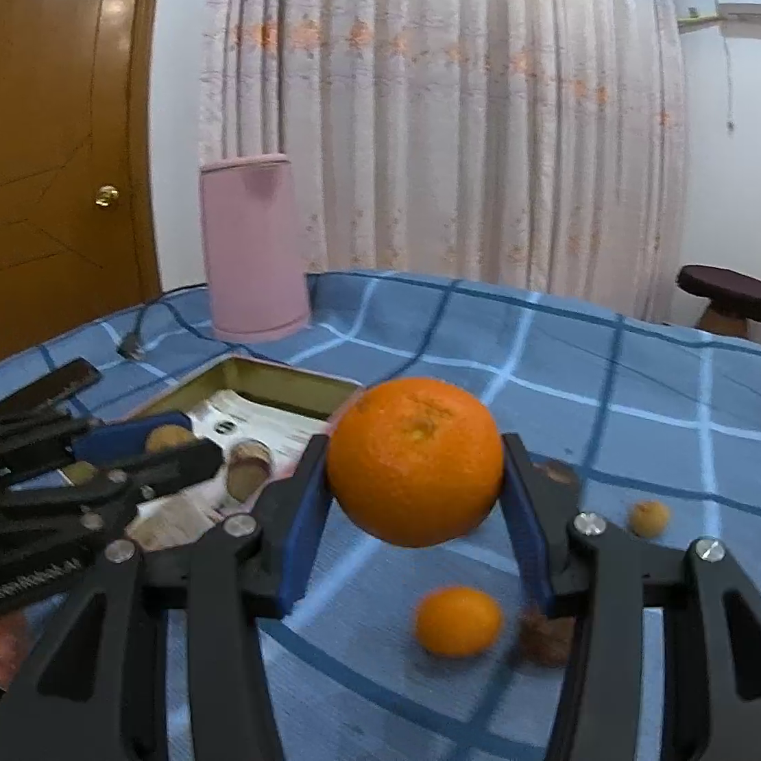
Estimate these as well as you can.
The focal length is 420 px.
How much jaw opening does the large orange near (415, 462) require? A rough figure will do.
Roughly 4 cm

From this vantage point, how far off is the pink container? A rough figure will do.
Roughly 44 cm

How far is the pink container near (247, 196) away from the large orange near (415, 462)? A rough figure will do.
Roughly 44 cm

